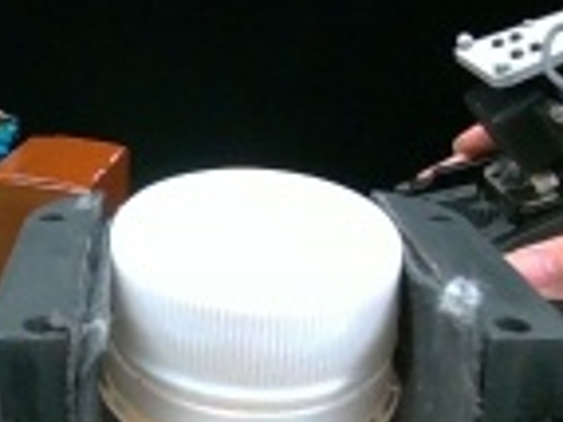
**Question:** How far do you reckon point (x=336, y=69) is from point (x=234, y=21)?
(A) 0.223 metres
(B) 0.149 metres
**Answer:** (B) 0.149 metres

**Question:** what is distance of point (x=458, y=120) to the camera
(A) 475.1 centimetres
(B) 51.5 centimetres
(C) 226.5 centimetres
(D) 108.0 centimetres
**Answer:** (D) 108.0 centimetres

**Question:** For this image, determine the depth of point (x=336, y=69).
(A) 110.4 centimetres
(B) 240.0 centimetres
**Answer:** (A) 110.4 centimetres

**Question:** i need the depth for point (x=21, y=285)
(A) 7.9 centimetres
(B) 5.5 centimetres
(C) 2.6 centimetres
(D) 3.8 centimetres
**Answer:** (A) 7.9 centimetres

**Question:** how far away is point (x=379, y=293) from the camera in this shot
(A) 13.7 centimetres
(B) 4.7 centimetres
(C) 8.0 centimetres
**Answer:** (C) 8.0 centimetres

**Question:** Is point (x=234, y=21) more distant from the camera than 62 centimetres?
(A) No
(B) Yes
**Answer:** (B) Yes

